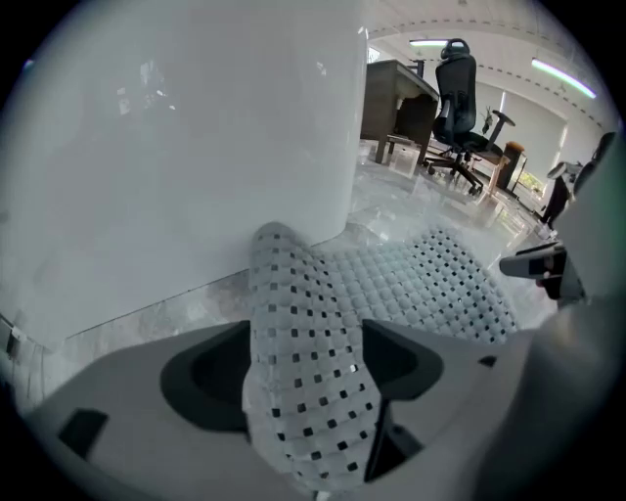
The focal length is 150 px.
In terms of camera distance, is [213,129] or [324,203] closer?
[213,129]

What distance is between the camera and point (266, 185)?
0.675 ft

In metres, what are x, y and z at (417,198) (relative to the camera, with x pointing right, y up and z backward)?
(0.466, 0.233, -0.556)

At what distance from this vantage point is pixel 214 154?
5.71 inches

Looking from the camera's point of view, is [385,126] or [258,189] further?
[385,126]

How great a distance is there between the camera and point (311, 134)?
188mm

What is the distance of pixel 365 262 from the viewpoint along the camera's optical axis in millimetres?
289

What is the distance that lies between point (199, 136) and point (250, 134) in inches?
2.53

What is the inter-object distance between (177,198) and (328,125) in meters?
0.241

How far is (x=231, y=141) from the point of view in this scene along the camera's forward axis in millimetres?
146

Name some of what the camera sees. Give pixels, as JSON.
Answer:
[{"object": "tub wall", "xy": [175, 147]}, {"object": "office chair", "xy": [460, 108]}]

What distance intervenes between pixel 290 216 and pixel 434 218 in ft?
1.715

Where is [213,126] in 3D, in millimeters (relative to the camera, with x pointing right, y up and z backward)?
(-117, 148, -125)

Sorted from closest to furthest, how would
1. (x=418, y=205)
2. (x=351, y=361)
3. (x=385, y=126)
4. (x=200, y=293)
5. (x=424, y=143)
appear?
(x=351, y=361)
(x=200, y=293)
(x=418, y=205)
(x=385, y=126)
(x=424, y=143)

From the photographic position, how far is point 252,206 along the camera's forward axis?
0.215 metres

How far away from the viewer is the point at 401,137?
1.088m

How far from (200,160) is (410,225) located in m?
0.514

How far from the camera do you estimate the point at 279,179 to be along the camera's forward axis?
210 mm
